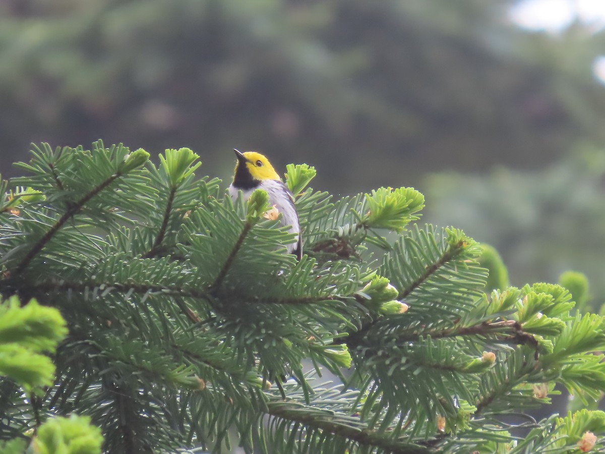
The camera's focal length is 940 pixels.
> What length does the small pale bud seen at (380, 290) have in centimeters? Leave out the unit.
2.0
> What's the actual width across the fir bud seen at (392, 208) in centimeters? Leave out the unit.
3.0
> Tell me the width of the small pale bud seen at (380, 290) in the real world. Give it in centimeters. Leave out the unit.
1.4
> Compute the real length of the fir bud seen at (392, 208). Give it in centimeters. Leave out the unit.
4.2
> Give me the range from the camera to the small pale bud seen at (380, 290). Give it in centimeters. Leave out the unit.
51.8
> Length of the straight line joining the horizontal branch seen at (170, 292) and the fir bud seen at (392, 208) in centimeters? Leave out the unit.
15.6
